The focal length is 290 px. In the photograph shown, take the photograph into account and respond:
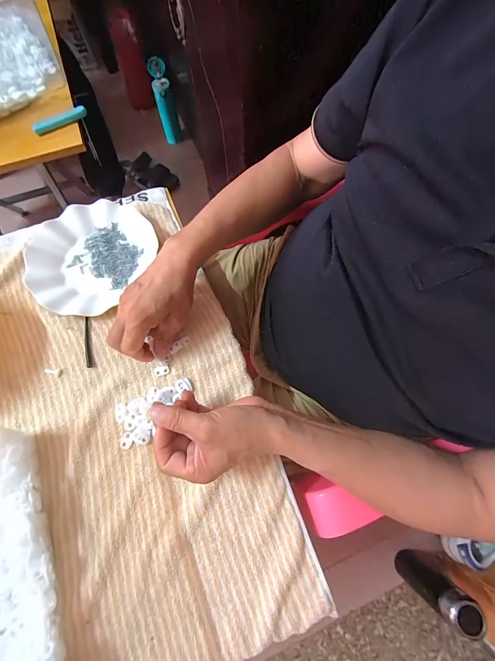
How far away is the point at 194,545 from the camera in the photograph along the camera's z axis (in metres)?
0.313

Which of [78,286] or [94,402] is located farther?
[78,286]

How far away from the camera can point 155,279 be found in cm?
32.4

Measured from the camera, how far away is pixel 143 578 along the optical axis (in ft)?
0.996

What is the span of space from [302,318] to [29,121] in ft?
2.105

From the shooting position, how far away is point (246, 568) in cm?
30.5

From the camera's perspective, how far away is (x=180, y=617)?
0.959 ft

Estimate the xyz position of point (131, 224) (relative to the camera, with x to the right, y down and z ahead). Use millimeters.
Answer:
(-177, -161, 434)

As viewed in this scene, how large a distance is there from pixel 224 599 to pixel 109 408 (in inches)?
9.56

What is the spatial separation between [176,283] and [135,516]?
267 mm

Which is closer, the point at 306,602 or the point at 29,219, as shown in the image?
the point at 306,602

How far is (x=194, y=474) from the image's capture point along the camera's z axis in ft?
0.906

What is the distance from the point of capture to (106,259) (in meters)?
0.422

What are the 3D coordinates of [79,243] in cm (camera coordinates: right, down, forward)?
(-25.5, -13.3, 43.5)

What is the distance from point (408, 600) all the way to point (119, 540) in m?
0.770

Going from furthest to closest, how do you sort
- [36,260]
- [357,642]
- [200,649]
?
[357,642], [36,260], [200,649]

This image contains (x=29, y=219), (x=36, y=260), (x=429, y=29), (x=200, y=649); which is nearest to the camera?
(x=429, y=29)

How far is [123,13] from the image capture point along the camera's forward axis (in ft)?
4.004

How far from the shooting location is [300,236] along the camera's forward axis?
1.191 ft

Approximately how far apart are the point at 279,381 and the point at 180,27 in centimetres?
70.5

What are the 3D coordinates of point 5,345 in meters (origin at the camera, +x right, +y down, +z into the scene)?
(-0.328, 0.021, 0.387)

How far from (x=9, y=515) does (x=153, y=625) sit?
0.610 feet
